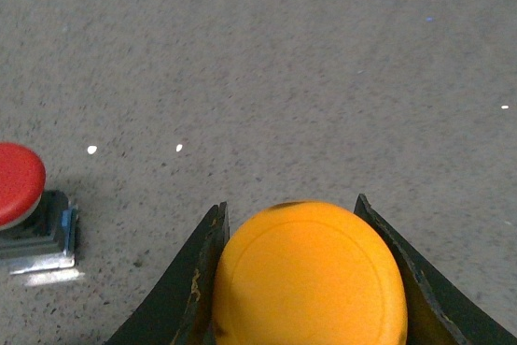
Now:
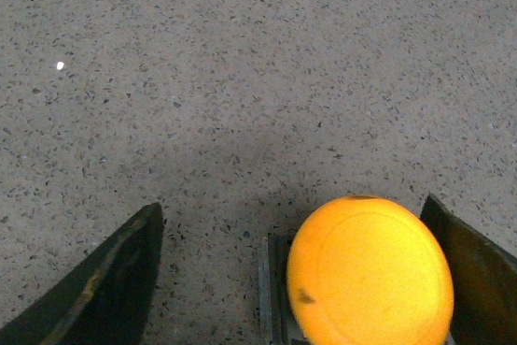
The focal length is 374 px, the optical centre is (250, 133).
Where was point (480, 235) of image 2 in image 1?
on the gripper
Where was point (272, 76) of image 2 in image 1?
[322, 161]
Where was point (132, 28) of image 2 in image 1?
[224, 123]
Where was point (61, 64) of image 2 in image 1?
[178, 146]
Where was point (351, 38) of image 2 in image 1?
[379, 135]
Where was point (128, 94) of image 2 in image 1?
[223, 170]
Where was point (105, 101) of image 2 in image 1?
[208, 174]
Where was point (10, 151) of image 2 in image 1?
[148, 205]
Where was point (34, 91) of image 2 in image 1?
[161, 164]
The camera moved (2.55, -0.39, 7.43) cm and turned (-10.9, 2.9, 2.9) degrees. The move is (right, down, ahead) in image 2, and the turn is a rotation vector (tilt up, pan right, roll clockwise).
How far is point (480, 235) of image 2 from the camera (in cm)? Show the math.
In image 1: it moves with the camera, so can't triangulate
Depth by eye ≈ 8.3 cm
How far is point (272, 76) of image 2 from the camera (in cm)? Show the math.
In image 1: (322, 161)
Lens distortion: small
Without the rotation = (322, 161) rotated by (10.9, -2.9, -2.9) degrees = (302, 86)
Shift in x = 302 - 272 = 30 px
Pixels from centre = 302 - 250 = 52 px
Depth = (focal length * move right - pixels from centre * move ahead) / shift = (374 * 2.55 - 52 * 7.43) / 30 = (953.7 - 386.36) / 30 = 567.34 / 30 = 18.9 cm
